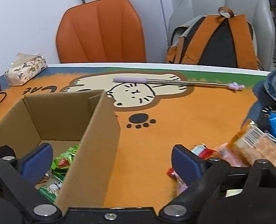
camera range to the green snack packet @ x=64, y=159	29.7 centimeters
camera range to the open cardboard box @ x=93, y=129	25.0 centimeters
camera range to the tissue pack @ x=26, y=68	66.1 centimeters
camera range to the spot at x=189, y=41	77.5 centimeters
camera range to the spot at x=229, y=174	8.7 centimeters
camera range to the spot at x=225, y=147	29.0 centimeters
